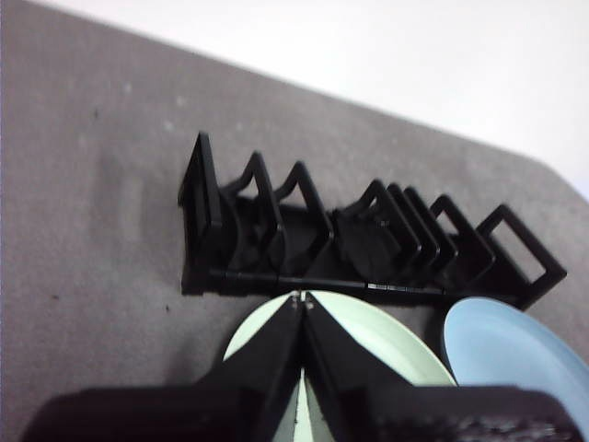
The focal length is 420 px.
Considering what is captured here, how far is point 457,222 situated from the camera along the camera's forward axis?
1.532 feet

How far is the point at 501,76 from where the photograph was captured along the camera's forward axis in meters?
0.903

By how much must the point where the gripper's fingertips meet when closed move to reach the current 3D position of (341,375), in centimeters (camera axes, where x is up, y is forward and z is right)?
(-0.3, -5.1, 0.8)

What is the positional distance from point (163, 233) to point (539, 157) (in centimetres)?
107.2

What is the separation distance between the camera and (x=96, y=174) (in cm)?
38.2

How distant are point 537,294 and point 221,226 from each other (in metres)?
0.385

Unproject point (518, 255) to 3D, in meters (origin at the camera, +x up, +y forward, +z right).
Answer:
(-0.051, 0.628, 0.324)

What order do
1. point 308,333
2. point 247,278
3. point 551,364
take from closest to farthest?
point 308,333
point 247,278
point 551,364

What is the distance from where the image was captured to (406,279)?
0.405m

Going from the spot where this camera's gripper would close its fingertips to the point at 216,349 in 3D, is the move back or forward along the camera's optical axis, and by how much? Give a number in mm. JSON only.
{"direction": "forward", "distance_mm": 169}

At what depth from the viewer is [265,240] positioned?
328 mm

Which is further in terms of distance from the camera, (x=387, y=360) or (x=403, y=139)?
(x=403, y=139)

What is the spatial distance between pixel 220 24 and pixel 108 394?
2.373ft

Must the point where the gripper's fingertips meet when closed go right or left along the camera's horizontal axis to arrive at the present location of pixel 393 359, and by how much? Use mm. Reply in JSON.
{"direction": "right", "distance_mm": 78}

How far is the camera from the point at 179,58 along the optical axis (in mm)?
644

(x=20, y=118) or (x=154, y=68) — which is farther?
(x=154, y=68)

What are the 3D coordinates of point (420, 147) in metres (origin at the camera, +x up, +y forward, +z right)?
(0.141, 0.796, 0.225)

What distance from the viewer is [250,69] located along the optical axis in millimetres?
738

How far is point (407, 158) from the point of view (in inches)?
28.68

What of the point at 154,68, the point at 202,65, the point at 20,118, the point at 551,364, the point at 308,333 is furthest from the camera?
the point at 202,65

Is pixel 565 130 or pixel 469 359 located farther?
pixel 565 130

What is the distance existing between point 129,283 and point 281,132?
1.162 ft

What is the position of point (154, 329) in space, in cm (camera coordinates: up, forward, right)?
(-7.5, 29.3, -10.3)

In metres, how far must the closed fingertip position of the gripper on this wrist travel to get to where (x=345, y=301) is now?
0.232

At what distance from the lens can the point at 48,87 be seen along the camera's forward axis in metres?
0.447

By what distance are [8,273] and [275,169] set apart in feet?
1.008

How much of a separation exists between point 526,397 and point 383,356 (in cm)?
31.6
